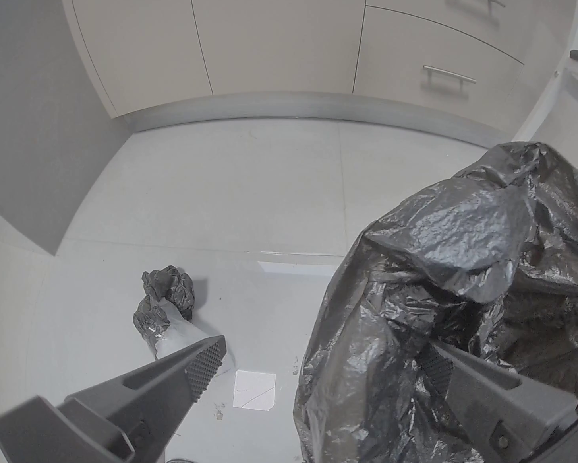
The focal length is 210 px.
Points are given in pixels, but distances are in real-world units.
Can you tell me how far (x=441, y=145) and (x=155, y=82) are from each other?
0.878m

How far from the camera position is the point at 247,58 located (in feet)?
1.357

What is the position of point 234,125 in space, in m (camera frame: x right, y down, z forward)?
(-0.176, -0.331, 0.603)

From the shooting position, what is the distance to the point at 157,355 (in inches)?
8.32

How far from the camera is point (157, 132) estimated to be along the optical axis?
639 mm

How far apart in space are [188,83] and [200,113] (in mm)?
136

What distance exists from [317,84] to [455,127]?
1.562ft

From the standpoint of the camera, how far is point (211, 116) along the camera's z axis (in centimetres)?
61.7

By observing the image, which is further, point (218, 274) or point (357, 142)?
point (357, 142)

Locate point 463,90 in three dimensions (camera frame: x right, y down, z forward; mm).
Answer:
(446, -386, 360)

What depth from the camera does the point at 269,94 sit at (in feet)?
1.756

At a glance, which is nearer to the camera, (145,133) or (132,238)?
(132,238)

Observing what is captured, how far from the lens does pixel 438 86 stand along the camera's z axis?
378 millimetres

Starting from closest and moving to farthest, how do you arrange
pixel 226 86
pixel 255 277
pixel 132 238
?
pixel 255 277, pixel 132 238, pixel 226 86

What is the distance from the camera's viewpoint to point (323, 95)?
517 millimetres

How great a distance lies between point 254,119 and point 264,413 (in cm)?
72.1

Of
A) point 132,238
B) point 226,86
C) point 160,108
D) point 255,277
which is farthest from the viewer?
point 160,108

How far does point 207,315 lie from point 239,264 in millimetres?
101

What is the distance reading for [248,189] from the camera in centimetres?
44.8

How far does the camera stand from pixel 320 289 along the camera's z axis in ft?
1.055

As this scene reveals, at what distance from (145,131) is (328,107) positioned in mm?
661

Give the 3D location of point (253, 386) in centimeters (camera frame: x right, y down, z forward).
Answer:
(-5.8, 22.0, 25.0)
